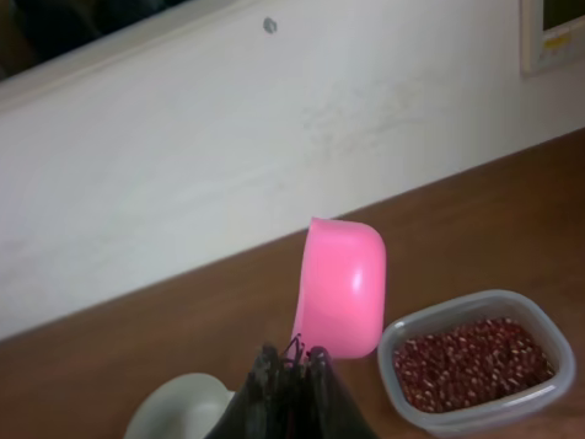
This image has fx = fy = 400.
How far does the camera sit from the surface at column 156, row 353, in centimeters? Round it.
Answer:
The surface at column 156, row 353 sits about 61 cm away.
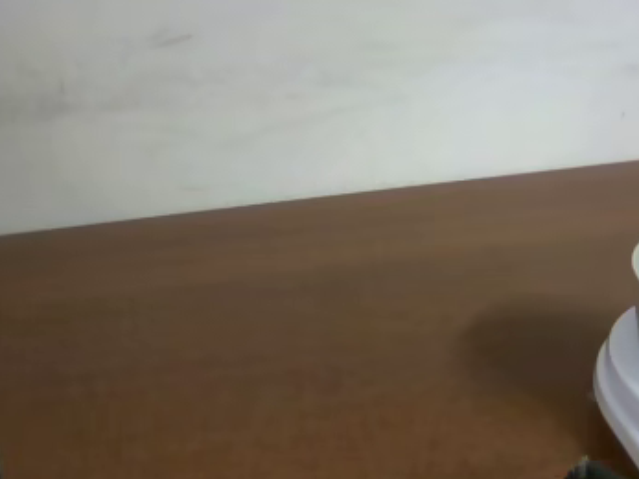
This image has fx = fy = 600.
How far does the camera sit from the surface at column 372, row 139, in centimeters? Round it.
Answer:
The surface at column 372, row 139 sits about 62 cm away.
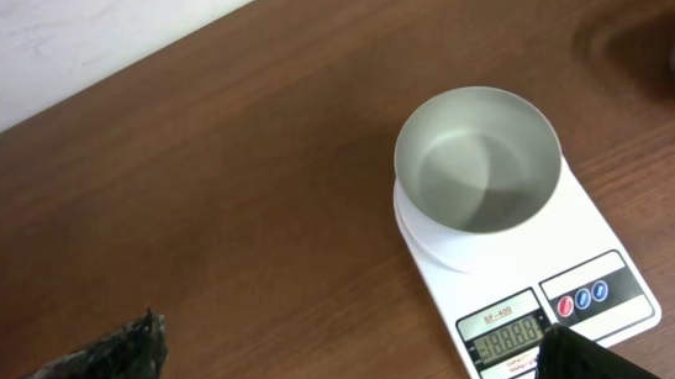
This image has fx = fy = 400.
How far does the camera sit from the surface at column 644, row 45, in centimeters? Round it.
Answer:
The surface at column 644, row 45 sits about 39 cm away.
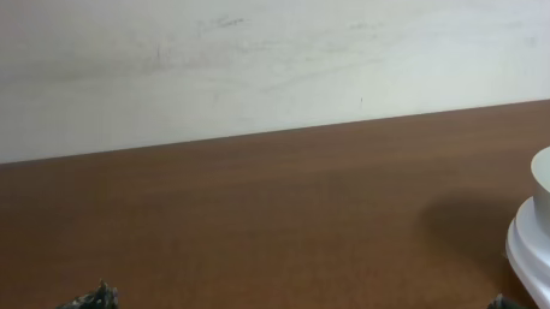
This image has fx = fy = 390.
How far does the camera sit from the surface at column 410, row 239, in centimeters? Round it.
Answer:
The surface at column 410, row 239 sits about 36 cm away.
